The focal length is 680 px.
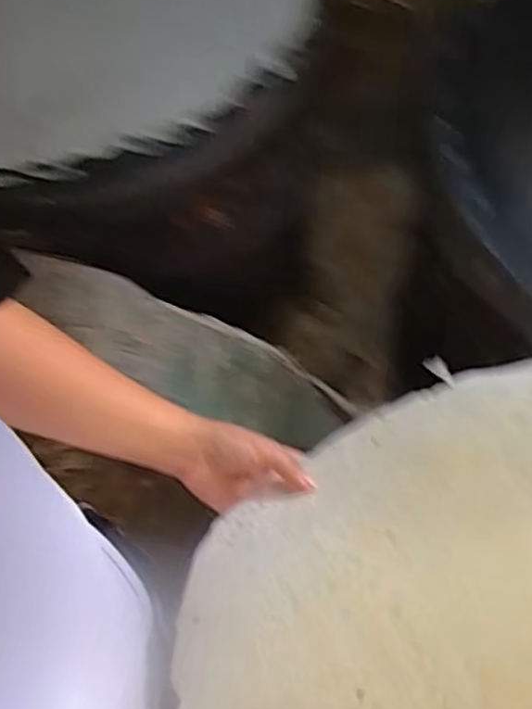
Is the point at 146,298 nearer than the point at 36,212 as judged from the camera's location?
No

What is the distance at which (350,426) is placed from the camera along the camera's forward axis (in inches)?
23.43

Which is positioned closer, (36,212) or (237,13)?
(36,212)

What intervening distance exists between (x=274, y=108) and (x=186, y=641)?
23.69 inches

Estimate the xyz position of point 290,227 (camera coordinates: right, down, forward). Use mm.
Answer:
(44, -192, 1119)

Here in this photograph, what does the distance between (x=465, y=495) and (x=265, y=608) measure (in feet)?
0.544

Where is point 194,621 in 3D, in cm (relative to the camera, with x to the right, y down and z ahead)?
(-5.0, 19.0, 45.9)

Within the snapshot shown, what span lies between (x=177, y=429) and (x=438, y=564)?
0.731 ft

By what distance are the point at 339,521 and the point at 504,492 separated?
0.405 feet

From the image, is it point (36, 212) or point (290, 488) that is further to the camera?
point (36, 212)

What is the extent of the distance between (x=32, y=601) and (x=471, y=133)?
2.253 feet

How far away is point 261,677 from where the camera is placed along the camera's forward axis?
1.329ft

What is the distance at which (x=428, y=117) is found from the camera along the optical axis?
804 millimetres

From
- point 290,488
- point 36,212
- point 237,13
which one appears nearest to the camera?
point 290,488

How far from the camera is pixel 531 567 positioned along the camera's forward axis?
1.326 ft

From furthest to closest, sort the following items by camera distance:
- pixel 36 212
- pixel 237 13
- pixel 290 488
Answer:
pixel 237 13
pixel 36 212
pixel 290 488

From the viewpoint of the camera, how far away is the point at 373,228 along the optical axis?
1.372 meters

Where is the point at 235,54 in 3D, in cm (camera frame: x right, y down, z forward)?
(-2.9, -32.7, 82.1)

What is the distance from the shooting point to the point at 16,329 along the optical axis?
1.543 ft

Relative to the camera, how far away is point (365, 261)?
4.431 feet

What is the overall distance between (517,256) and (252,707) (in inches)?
19.64

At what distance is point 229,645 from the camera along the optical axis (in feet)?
1.422

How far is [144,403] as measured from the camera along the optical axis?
0.523 meters
